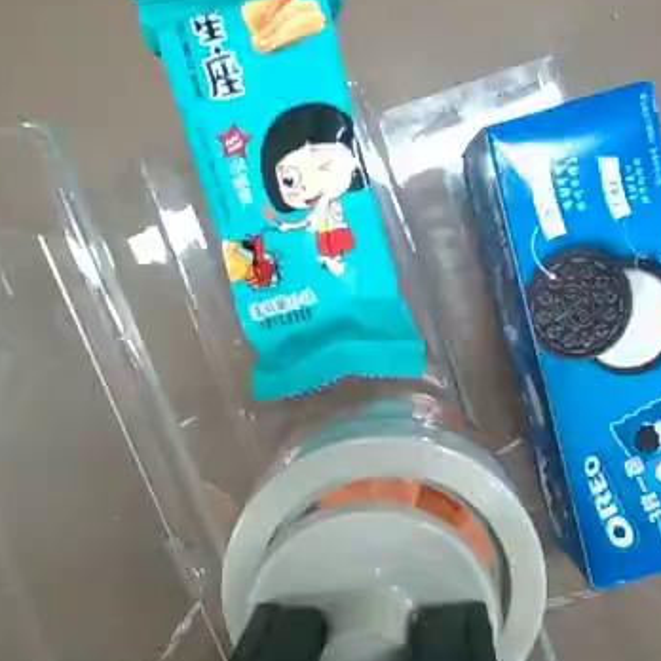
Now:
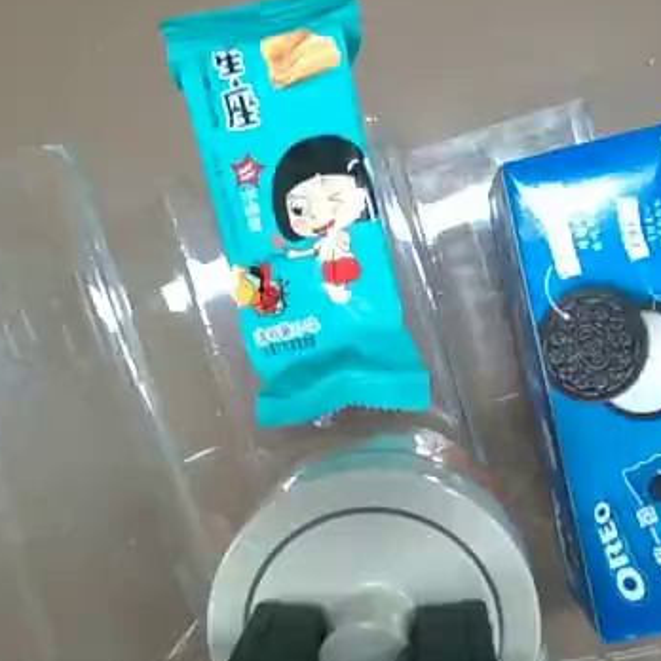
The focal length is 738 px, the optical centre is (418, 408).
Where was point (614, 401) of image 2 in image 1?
[600, 358]
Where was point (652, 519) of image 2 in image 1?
[639, 469]
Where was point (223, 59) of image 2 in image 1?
[202, 25]
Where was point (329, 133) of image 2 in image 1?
[316, 101]
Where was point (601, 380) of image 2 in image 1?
[587, 338]
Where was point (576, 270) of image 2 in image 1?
[561, 230]
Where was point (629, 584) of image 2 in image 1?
[619, 532]
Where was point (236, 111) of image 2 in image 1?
[219, 79]
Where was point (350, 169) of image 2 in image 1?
[339, 138]
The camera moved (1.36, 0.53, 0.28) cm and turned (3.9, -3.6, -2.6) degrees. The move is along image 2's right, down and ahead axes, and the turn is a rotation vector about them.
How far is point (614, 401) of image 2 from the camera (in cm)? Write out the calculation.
In image 1: (600, 358)
Lens distortion: small
Without the rotation = (600, 358) rotated by (-3.9, 3.6, 2.6) degrees = (651, 417)
Shift in x = 651 - 614 = 37 px
Pixels from centre = 651 - 418 = 233 px
Depth = (focal length × move right - pixels from centre × move ahead) / shift = (738 × 1.36 - 233 × 0.28) / 37 = (1003.68 - 65.24) / 37 = 938.44 / 37 = 25.4 cm
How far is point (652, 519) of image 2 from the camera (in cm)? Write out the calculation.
In image 1: (639, 469)
Lens distortion: small
Without the rotation = (639, 469) rotated by (-3.9, 3.6, 2.6) degrees = (688, 533)
Shift in x = 688 - 652 = 36 px
Pixels from centre = 688 - 418 = 270 px
Depth = (focal length × move right - pixels from centre × move ahead) / shift = (738 × 1.36 - 270 × 0.28) / 36 = (1003.68 - 75.6) / 36 = 928.08 / 36 = 25.8 cm
